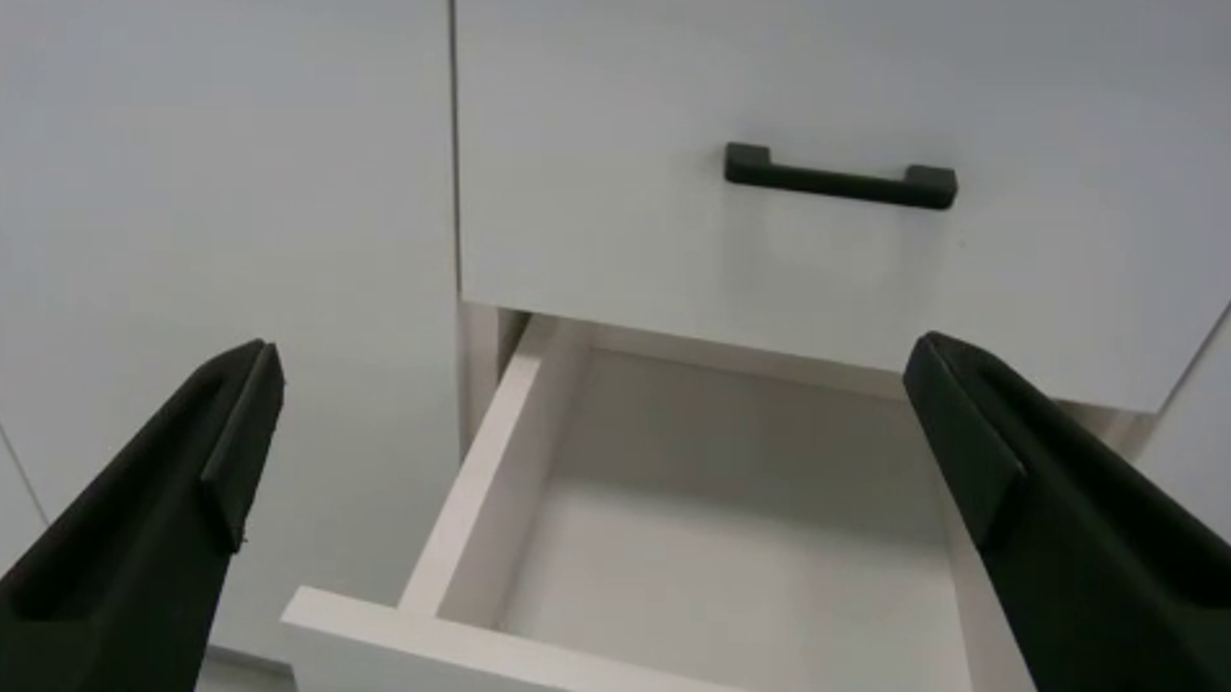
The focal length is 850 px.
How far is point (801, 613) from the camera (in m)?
0.544
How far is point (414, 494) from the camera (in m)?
0.583
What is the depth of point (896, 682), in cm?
51.1
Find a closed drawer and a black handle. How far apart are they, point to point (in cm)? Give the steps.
Closed drawer: at (749, 96), depth ~ 38.2 cm
Black handle: at (840, 179), depth ~ 37.5 cm
Offset across the image ~ 5.5 cm
Depth offset = 38.2 - 37.5 = 0.7 cm
Total distance = sqrt(offset across the image**2 + depth offset**2) = sqrt(5.5**2 + 0.7**2) = 5.5 cm
